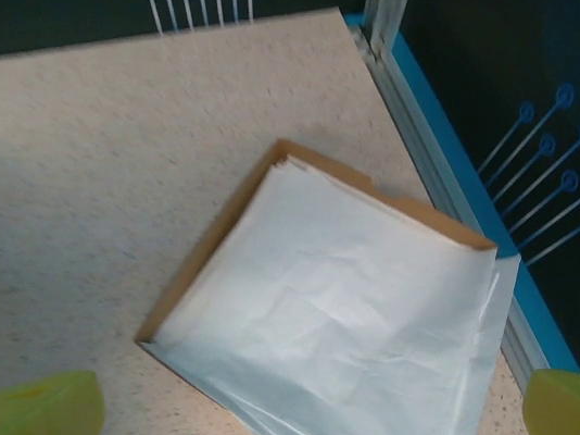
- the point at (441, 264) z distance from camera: 13.8 in
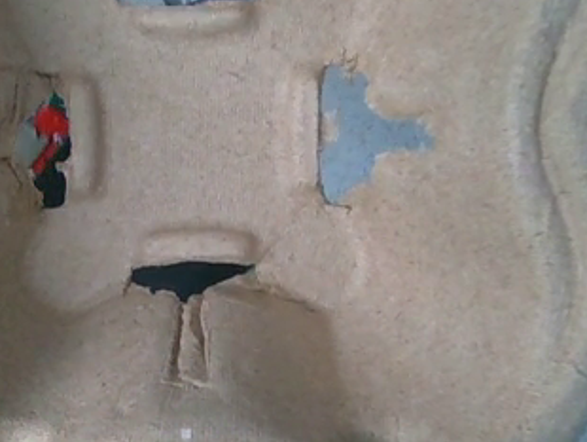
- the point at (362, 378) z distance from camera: 4.2 in
